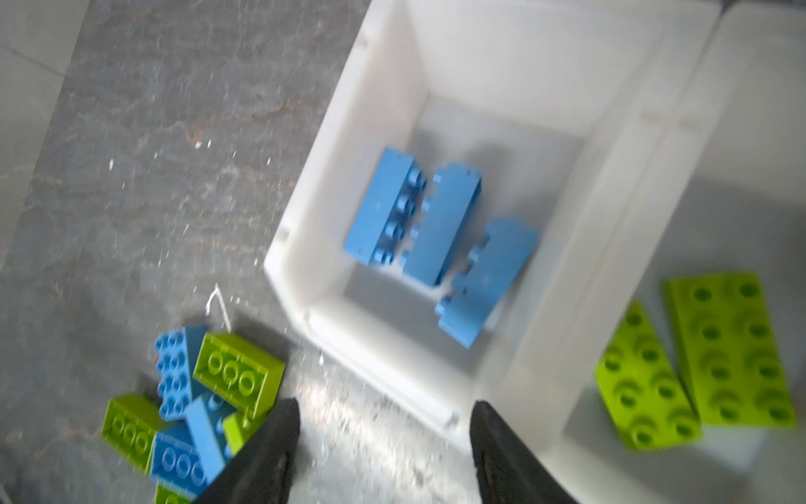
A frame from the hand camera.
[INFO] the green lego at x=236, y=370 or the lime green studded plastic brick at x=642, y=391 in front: The lime green studded plastic brick
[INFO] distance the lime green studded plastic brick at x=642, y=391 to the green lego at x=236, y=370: 24.2 centimetres
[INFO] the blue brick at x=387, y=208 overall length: 6.4 centimetres
